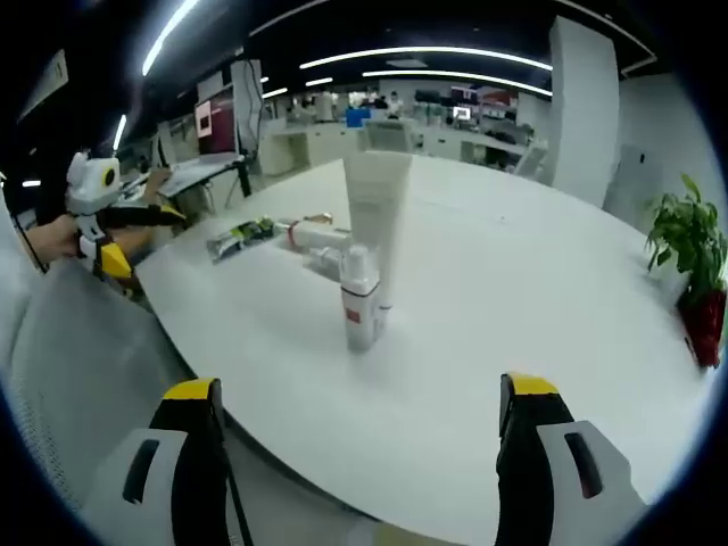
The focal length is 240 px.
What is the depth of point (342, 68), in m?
4.04
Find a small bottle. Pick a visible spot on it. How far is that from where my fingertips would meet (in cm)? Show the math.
Where the fingertips would meet: at (380, 372), depth ≈ 12.8 cm
Small bottle: at (357, 270), depth ≈ 19.1 cm
Forward = object depth - fingertip depth = 19.1 - 12.8 = 6.3 cm
Right of the fingertips ≈ -1.3 cm
Down from the fingertips ≈ -5.9 cm
Total distance = sqrt(forward^2 + right^2 + down^2) = sqrt(6.3^2 + (-1.3)^2 + (-5.9)^2) = 8.7 cm
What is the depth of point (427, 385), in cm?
21.4
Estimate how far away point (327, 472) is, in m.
0.15
